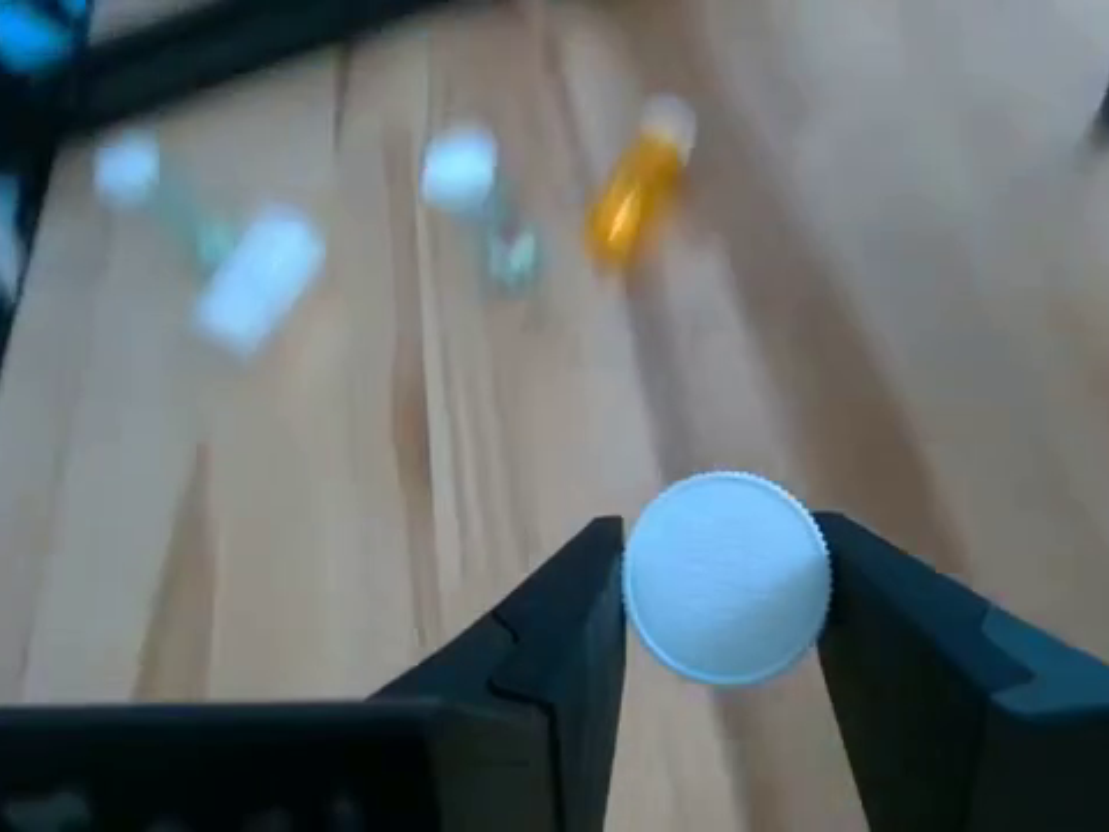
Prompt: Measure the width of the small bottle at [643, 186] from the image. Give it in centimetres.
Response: 2.7 centimetres

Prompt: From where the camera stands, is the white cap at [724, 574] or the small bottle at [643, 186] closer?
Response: the white cap

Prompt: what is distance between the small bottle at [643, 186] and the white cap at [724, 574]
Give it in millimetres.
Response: 249 millimetres

